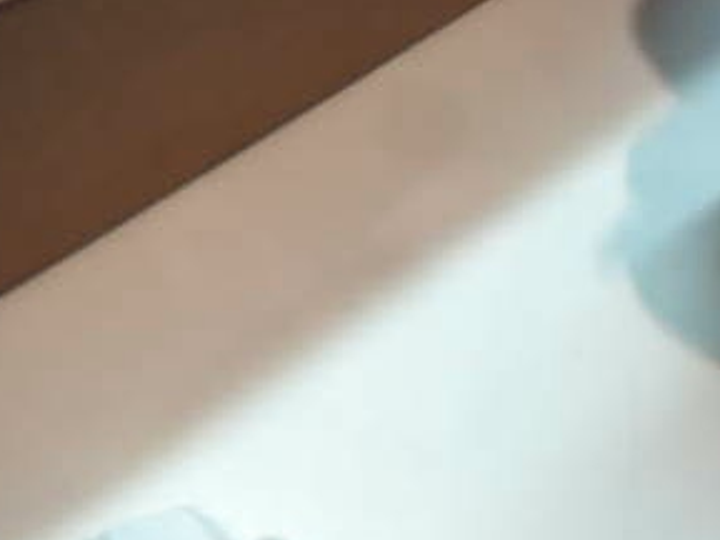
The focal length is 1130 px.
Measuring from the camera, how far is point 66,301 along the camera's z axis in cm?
14.7

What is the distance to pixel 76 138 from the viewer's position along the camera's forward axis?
121 mm

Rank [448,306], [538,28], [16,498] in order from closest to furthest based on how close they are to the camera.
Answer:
[16,498], [448,306], [538,28]

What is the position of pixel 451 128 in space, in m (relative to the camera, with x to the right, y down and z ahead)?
(0.014, -0.022, 0.175)

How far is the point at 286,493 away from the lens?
0.474 feet

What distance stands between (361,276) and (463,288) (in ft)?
0.050

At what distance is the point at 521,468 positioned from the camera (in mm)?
155

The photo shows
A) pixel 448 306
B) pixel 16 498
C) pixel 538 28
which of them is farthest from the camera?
pixel 538 28

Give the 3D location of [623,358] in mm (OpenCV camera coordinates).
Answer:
(38, 13, 166)

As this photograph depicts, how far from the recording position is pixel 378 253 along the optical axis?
16.3 centimetres

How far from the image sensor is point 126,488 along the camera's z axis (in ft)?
0.456

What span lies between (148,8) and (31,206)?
3.1 cm

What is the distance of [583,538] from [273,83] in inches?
2.87

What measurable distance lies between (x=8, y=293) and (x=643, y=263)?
0.093m

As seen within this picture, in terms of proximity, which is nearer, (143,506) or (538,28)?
(143,506)

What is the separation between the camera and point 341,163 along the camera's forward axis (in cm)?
16.7

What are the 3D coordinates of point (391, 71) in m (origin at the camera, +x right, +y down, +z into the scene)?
(0.005, -0.031, 0.177)

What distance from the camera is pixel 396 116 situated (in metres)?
0.173

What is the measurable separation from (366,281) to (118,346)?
0.036 m

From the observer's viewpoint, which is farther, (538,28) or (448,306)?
(538,28)

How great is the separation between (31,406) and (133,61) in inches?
1.93

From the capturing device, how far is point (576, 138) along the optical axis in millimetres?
181

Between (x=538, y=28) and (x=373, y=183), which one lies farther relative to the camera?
(x=538, y=28)
